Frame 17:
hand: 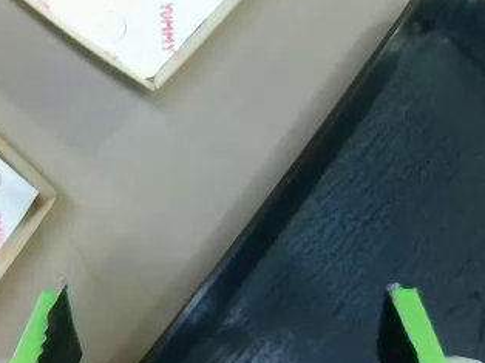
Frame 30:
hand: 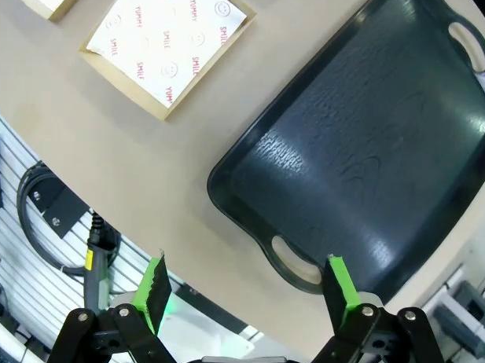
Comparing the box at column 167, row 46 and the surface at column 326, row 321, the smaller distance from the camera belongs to the box at column 167, row 46.
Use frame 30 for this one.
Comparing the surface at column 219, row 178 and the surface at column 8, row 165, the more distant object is the surface at column 8, row 165.
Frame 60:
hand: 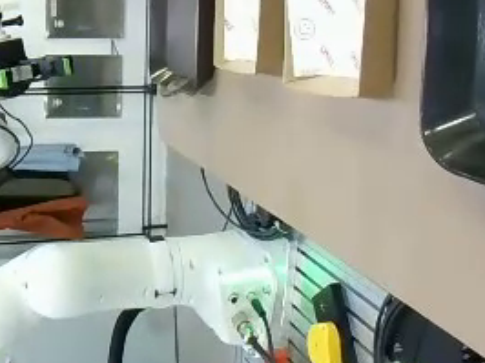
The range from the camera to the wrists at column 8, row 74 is 92.8 cm.
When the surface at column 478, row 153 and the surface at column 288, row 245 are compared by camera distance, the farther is the surface at column 288, row 245.
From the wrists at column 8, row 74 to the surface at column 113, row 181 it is 350.6 cm.
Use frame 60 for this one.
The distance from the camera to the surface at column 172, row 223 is 441.8 cm.
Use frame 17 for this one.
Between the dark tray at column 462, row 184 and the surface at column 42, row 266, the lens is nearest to the surface at column 42, row 266.
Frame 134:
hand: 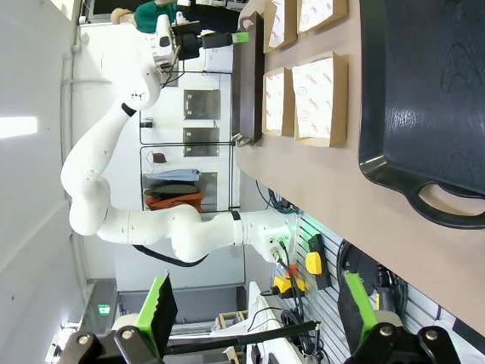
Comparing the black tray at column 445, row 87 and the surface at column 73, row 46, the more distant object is the surface at column 73, row 46.
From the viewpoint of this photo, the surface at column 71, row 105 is 384.2 cm away.
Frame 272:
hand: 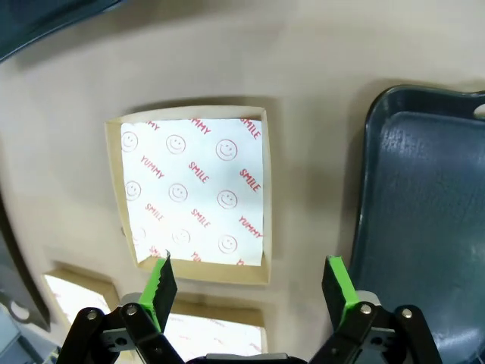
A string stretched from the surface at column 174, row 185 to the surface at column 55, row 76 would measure 18.0 cm.
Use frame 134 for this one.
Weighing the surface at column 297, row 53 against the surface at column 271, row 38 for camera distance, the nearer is the surface at column 297, row 53.
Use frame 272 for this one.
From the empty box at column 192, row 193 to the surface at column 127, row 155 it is 6.8 cm.
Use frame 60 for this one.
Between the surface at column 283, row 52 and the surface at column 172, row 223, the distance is 385.0 cm.
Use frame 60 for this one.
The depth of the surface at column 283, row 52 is 62.3 cm.
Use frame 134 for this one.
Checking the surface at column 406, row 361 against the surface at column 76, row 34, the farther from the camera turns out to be the surface at column 76, row 34.
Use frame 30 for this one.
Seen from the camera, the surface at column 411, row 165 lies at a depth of 30.9 cm.
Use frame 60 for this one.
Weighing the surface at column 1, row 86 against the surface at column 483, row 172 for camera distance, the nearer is the surface at column 483, row 172.
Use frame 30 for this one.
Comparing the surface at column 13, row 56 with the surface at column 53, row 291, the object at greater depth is the surface at column 53, row 291.
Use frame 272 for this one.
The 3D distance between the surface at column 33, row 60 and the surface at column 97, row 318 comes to 30.1 cm.
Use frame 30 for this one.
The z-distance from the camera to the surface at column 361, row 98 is 29.0 cm.
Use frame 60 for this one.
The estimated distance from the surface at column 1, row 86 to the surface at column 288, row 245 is 48.7 cm.
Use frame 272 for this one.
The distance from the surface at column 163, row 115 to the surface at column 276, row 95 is 8.8 cm.
